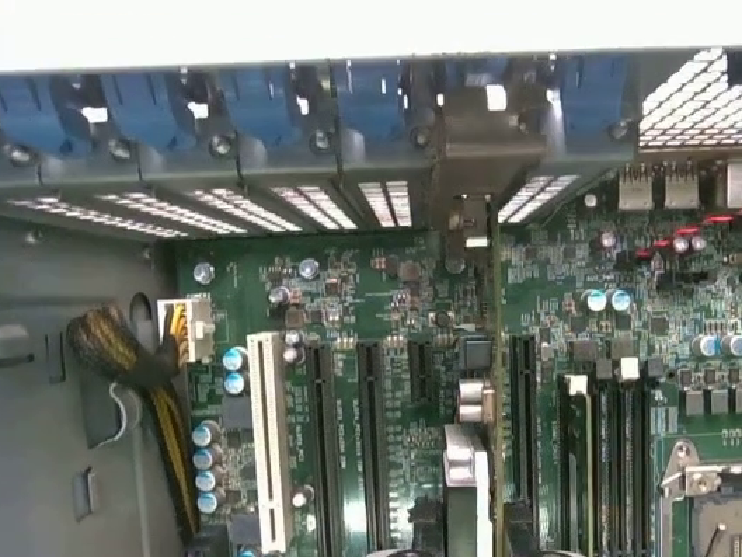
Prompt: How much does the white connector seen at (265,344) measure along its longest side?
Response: 0.085 m

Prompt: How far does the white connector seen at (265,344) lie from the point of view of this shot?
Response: 0.209 m

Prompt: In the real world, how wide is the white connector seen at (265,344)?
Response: 0.013 m

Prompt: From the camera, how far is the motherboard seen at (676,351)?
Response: 0.229 m

